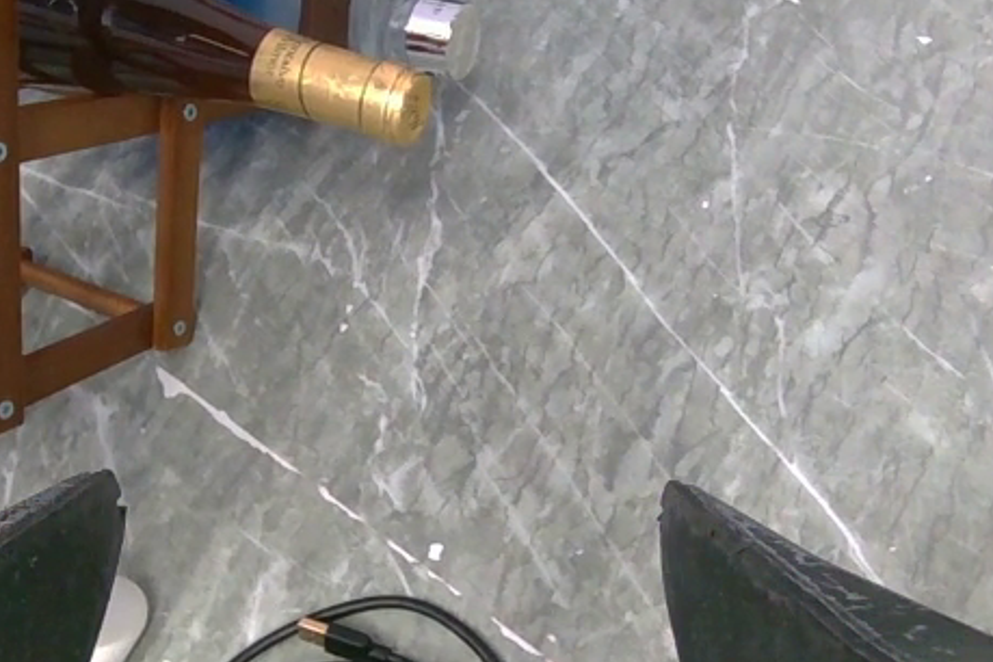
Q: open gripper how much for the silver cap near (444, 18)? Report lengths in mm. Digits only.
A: 33
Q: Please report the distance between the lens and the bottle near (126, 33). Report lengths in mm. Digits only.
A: 360
